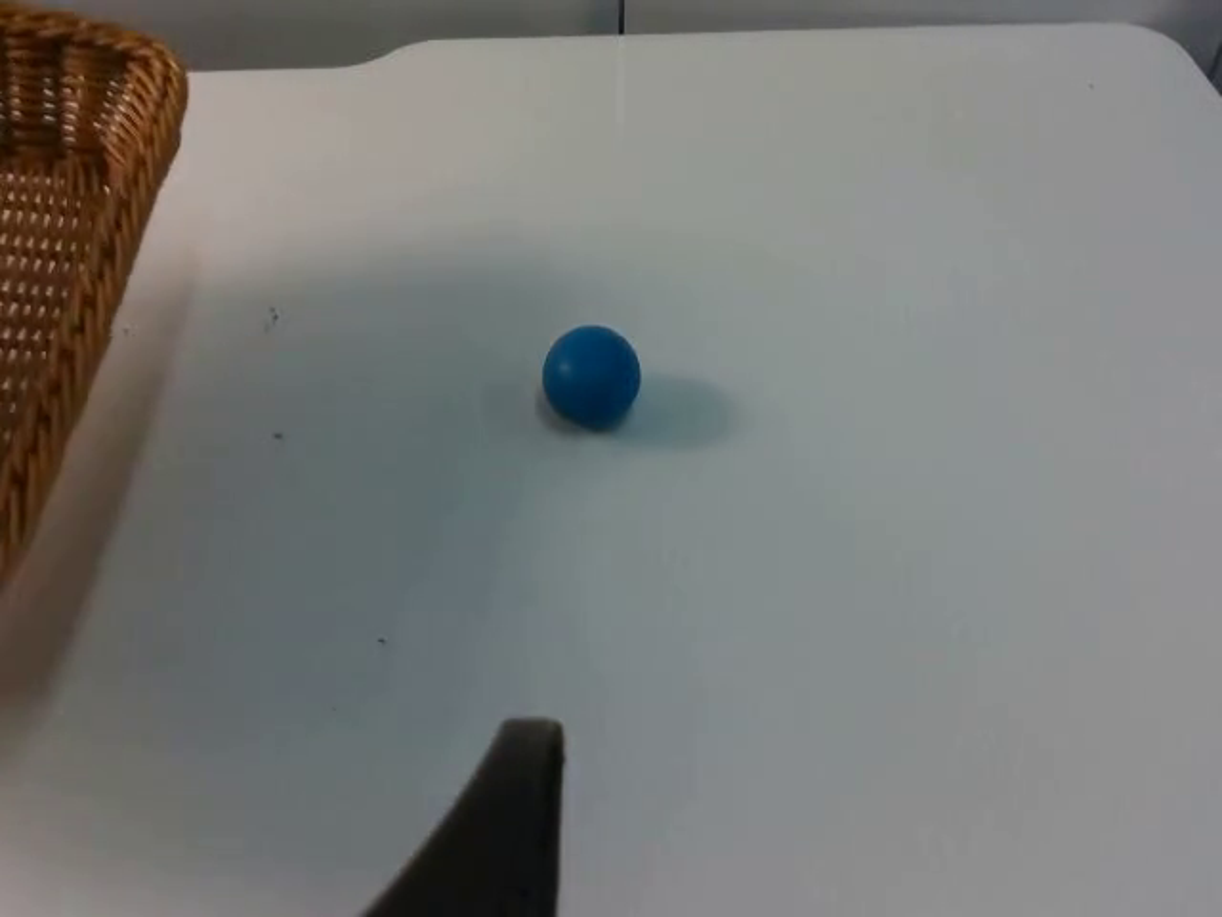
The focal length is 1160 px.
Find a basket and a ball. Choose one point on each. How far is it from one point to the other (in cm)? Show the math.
Basket: pixel (77, 213), depth ≈ 50.7 cm
Ball: pixel (589, 375), depth ≈ 46.6 cm
Offset in the image plane ≈ 23.3 cm
Depth offset = 50.7 − 46.6 = 4.1 cm
Straight-line distance = √(offset in the image plane² + depth offset²) = √(23.3² + 4.1²) = 23.7 cm
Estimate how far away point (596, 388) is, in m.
0.466
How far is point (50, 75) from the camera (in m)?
0.498
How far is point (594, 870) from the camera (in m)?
0.376
